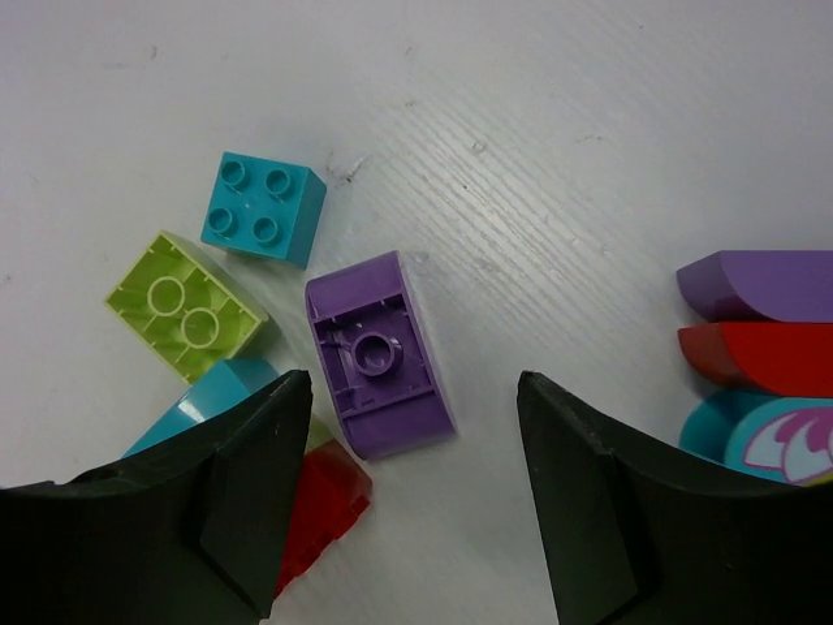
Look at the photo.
Q: Tallying items from right to left across the image, does the lime brick seen at column 186, row 306 get tallied before the purple brick seen at column 379, row 353?
A: no
Q: If the image were wrongly displayed as its mirror image, which way would one look from the lime brick seen at column 186, row 306 to find the purple brick seen at column 379, row 353, left or right?
A: left
